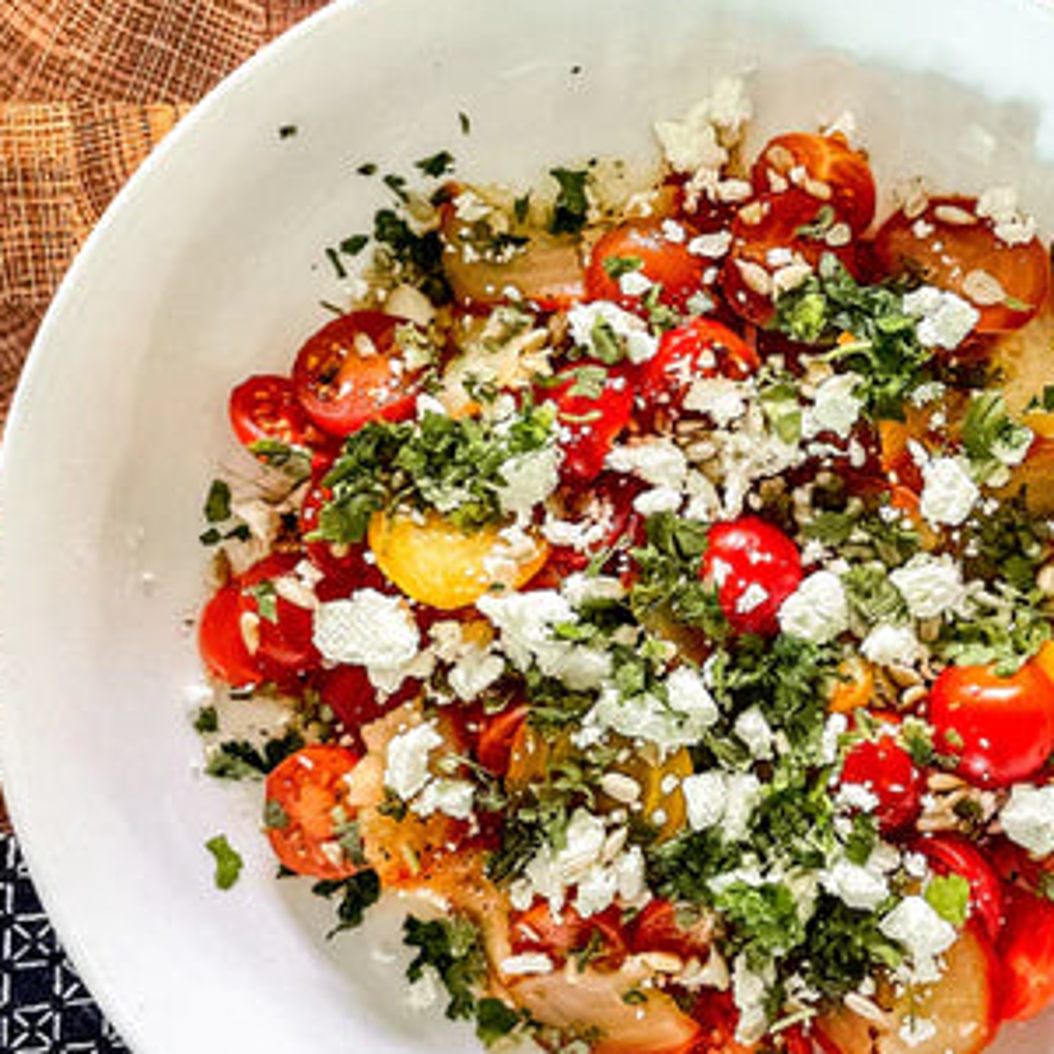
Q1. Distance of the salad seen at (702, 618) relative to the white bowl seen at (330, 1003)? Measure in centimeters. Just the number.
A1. 10.6

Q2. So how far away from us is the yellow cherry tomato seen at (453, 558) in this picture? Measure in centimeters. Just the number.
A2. 48.3

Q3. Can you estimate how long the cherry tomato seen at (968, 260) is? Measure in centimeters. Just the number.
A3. 3.3

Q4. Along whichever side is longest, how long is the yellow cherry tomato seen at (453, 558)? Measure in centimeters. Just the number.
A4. 2.9

